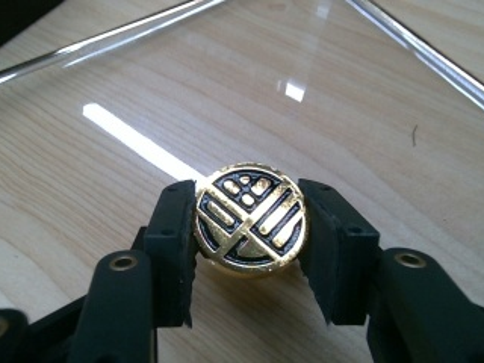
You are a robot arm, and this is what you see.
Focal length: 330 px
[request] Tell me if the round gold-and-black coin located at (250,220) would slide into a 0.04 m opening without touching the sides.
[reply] Yep
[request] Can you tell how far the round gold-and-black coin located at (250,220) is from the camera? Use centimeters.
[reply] 7.7 cm
